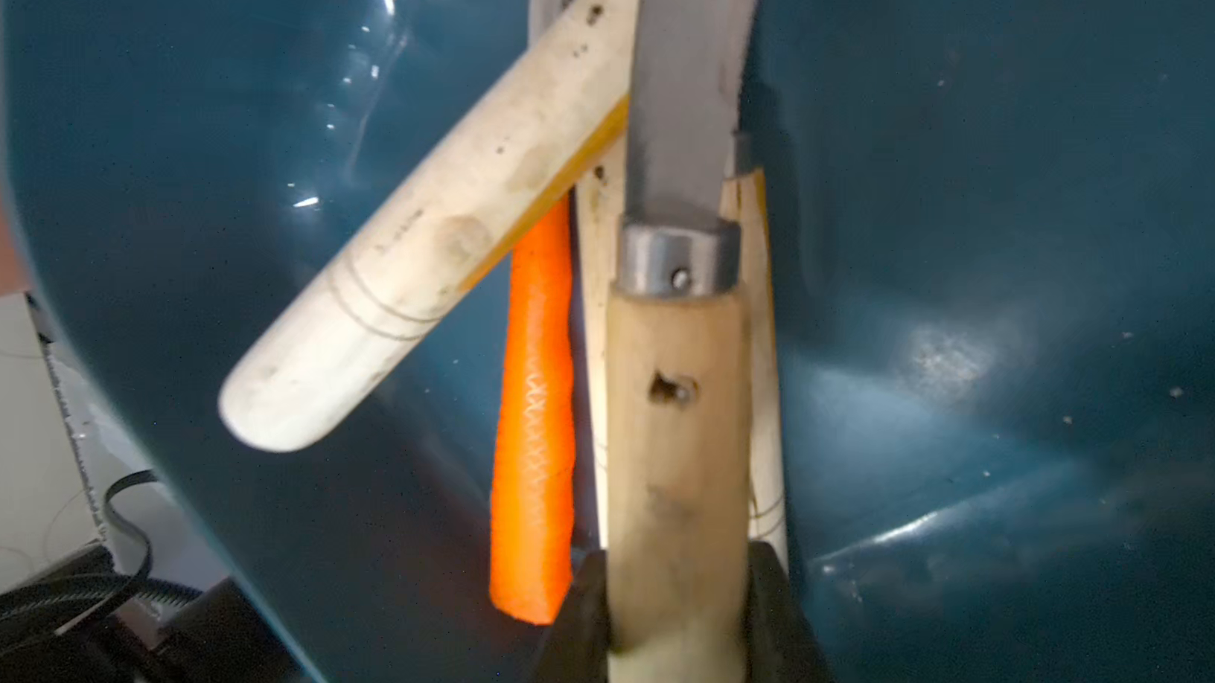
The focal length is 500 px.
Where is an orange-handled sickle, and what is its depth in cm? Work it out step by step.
Position in the image: (534, 455)
Edge pixels: (501, 409), (571, 411)
Size in the image = √((571 − 501)² + (411 − 409)²) = 70 px
True size ≈ 2.1 cm
Distance from the camera = focal length × true size / size in the image = 500 × 2.1 / 70 = 15.0 cm
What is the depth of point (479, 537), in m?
0.183
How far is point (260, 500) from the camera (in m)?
0.151
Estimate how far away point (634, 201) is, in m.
0.066
